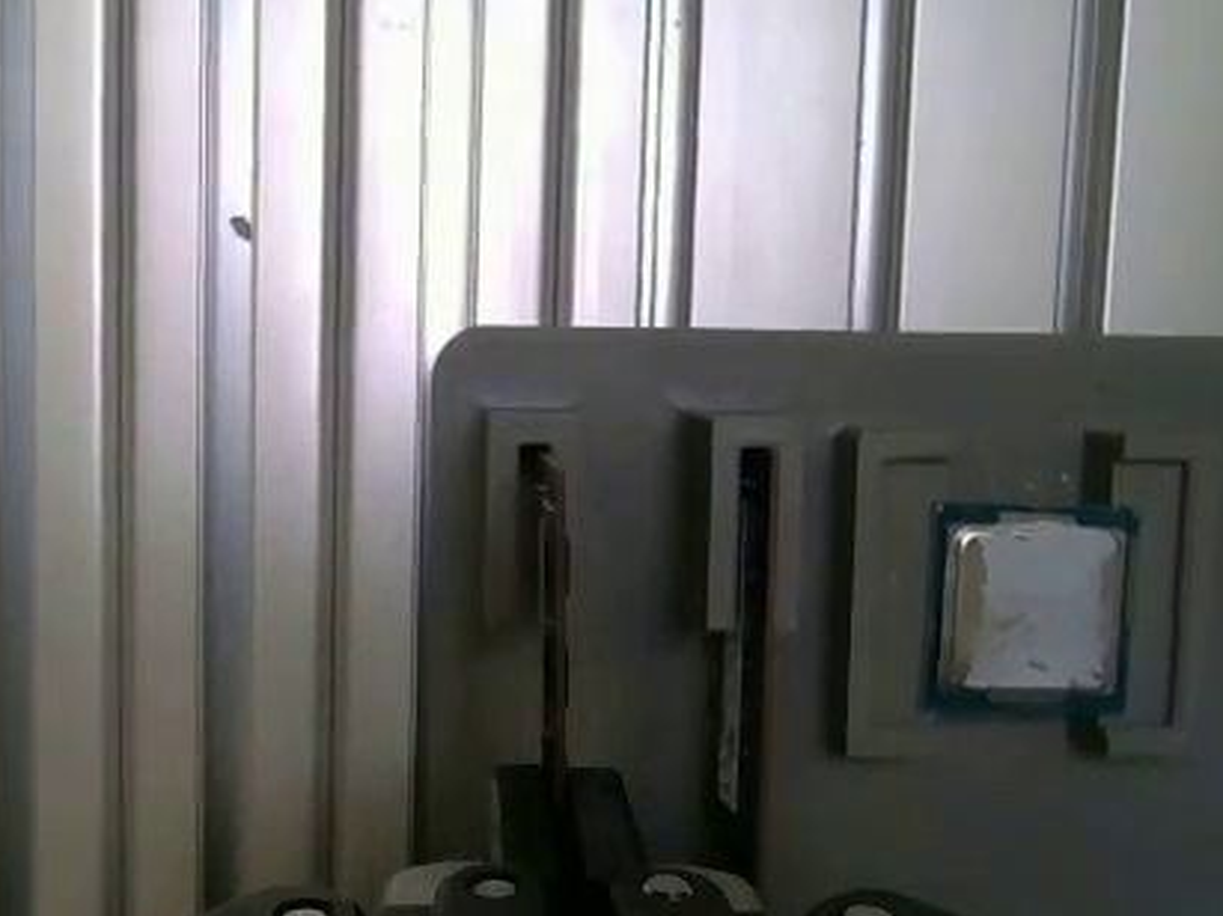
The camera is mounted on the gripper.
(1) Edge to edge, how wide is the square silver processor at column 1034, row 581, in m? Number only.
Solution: 0.032
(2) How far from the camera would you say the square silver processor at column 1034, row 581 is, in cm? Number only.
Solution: 20.1
